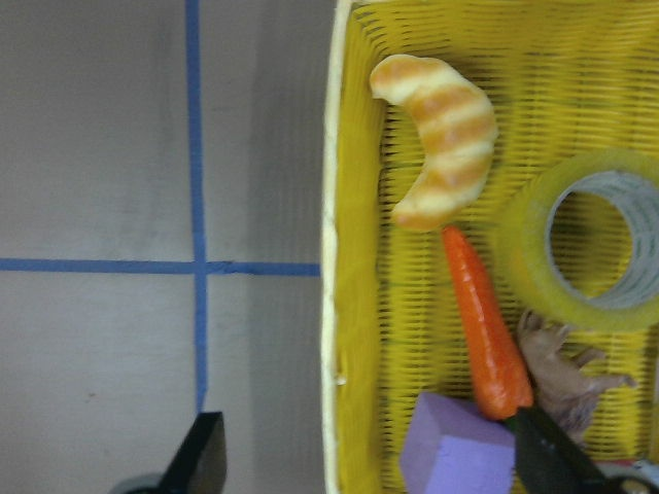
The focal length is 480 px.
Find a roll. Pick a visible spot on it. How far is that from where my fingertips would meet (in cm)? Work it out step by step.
Where the fingertips would meet: pixel (367, 420), depth ≈ 16.0 cm
Roll: pixel (621, 175), depth ≈ 29.3 cm
Ahead = object depth - fingertip depth = 29.3 - 16.0 = 13.3 cm
Right of the fingertips ≈ 16.7 cm
Down from the fingertips ≈ -10.3 cm
Straight-line distance = sqrt(ahead^2 + right^2 + down^2) = sqrt(13.3^2 + 16.7^2 + (-10.3)^2) = 23.7 cm
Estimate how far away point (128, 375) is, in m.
0.387
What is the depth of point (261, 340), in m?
0.376
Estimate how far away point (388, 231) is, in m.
0.349
